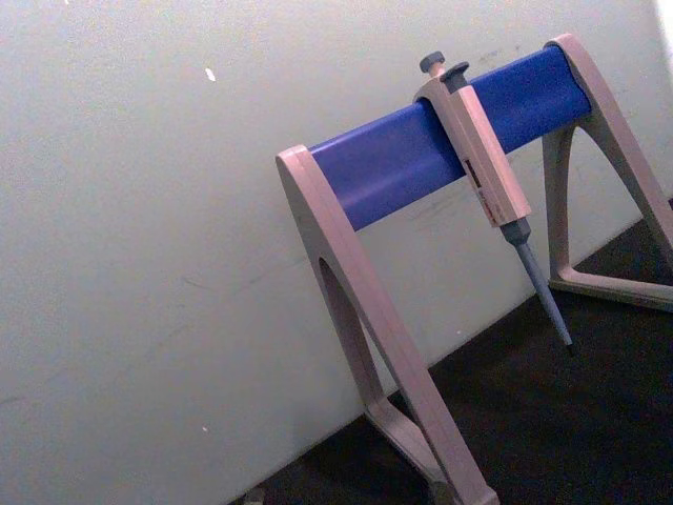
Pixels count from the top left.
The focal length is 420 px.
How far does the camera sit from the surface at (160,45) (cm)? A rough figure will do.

Around 32 cm.

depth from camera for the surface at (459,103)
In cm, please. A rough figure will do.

The surface at (459,103) sits about 21 cm away.

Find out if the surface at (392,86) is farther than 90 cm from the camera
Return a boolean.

false

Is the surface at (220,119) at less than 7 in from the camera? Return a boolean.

false

